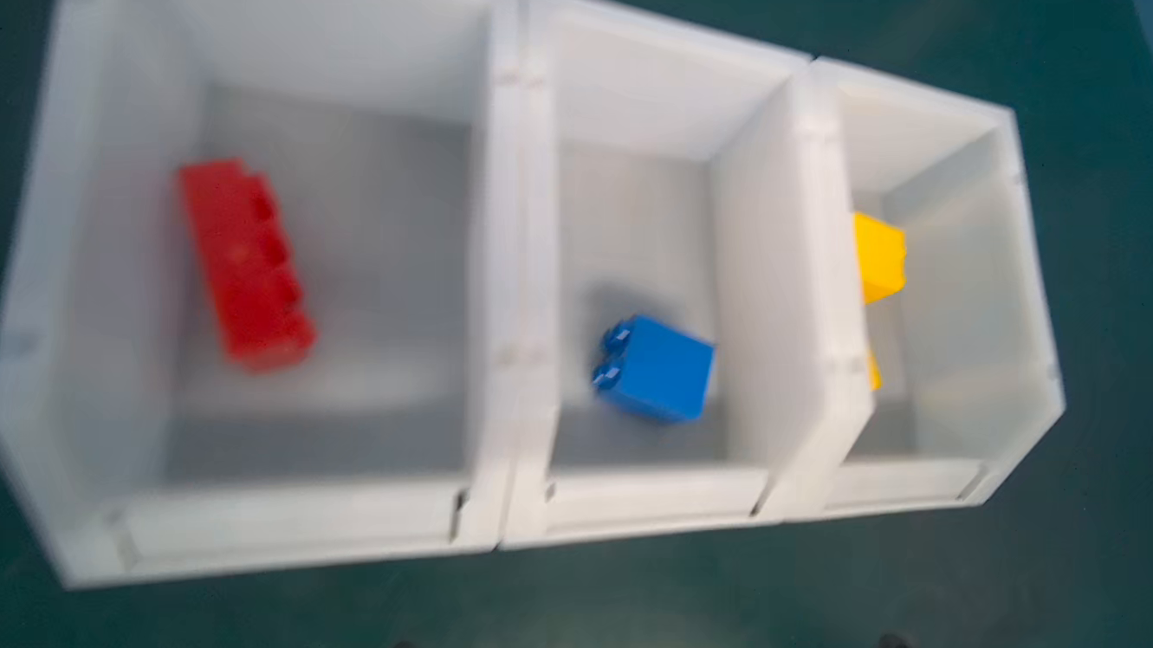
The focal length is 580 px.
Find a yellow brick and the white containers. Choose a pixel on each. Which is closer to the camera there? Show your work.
Yellow brick: at (877, 258), depth ~ 29.3 cm
White containers: at (509, 258), depth ~ 17.9 cm
Depths: 17.9 < 29.3
Answer: white containers
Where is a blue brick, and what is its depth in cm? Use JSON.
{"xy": [653, 370], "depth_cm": 23.3}
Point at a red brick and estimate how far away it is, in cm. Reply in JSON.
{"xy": [243, 268], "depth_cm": 19.5}
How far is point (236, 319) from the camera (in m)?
0.192
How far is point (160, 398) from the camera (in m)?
0.195
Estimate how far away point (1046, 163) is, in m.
0.406
